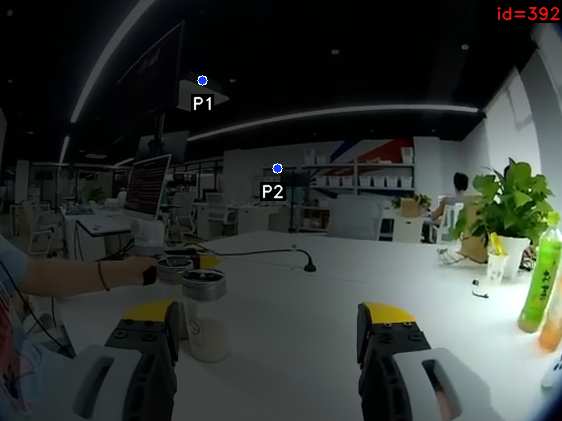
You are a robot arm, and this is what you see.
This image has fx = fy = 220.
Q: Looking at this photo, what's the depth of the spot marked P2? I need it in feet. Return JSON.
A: {"estimate_ft": 18.0}
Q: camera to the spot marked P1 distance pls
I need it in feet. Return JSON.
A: {"estimate_ft": 8.2}
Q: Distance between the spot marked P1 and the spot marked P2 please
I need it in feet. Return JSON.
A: {"estimate_ft": 10.6}
